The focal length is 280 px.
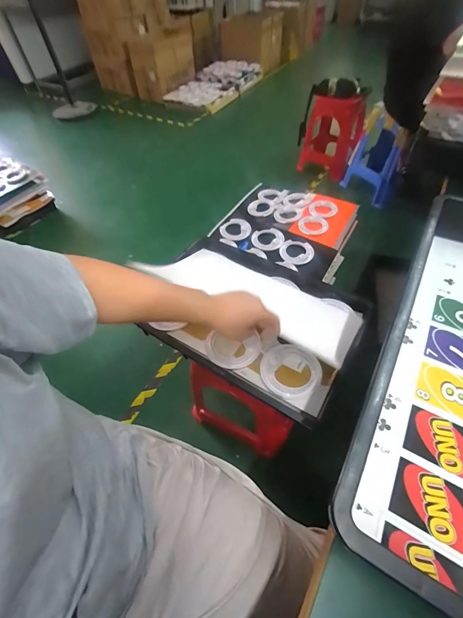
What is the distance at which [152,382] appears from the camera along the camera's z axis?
1.172m

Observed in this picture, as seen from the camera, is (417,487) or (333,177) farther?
(333,177)

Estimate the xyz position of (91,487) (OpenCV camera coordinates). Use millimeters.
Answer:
(-162, 206, 322)

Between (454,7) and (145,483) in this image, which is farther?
(454,7)

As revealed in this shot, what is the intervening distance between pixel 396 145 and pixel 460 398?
1.771 m

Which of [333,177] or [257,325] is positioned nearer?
[257,325]

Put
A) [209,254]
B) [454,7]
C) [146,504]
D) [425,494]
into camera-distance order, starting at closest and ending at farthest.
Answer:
[425,494] < [146,504] < [209,254] < [454,7]

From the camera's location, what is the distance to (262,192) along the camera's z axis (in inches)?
59.11

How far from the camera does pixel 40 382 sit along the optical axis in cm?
25.9

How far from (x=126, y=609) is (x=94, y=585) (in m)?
0.060

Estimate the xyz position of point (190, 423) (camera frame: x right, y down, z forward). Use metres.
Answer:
(-0.151, 0.424, 1.037)

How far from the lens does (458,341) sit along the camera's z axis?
0.385 metres

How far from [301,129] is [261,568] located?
225.1cm

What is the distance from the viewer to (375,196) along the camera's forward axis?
1.787m

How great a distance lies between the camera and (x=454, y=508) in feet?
0.900

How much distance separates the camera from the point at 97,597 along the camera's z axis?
0.304 m

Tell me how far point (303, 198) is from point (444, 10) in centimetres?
101.5

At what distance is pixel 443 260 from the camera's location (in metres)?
0.477

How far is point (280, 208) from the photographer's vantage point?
4.674ft

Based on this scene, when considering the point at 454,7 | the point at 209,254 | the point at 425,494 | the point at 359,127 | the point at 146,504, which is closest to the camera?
the point at 425,494

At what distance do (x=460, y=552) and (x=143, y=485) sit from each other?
1.249ft

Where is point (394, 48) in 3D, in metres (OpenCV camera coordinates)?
(0.851, -1.358, 1.478)

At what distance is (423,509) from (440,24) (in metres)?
2.043
